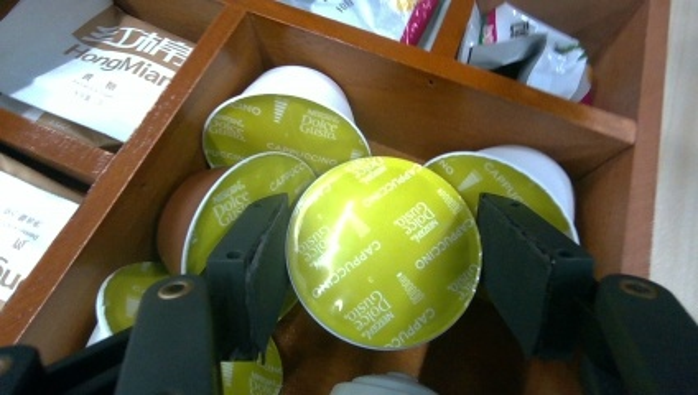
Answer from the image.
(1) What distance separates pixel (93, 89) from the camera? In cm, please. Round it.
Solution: 11 cm or so.
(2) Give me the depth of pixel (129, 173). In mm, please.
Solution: 89 mm.
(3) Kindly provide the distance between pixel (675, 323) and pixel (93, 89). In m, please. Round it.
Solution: They're about 0.15 m apart.
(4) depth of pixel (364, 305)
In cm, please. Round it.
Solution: It's roughly 8 cm from the lens.
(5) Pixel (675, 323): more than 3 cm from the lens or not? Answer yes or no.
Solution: yes
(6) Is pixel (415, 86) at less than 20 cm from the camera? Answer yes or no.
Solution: yes
